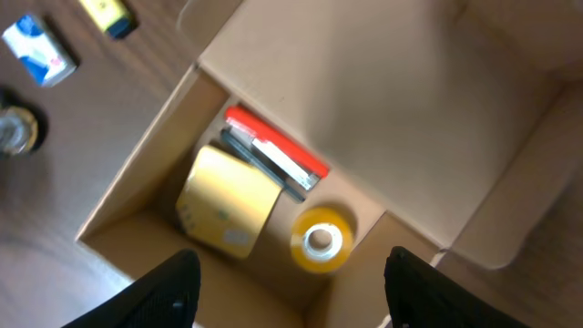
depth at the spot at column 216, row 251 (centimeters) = 27.8
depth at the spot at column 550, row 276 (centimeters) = 28.8
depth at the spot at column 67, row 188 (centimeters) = 27.7
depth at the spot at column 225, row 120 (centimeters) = 26.8
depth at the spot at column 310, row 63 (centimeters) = 17.4
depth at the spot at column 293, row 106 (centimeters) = 17.4
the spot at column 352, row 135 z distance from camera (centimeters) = 17.7
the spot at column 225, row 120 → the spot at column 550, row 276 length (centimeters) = 34.9
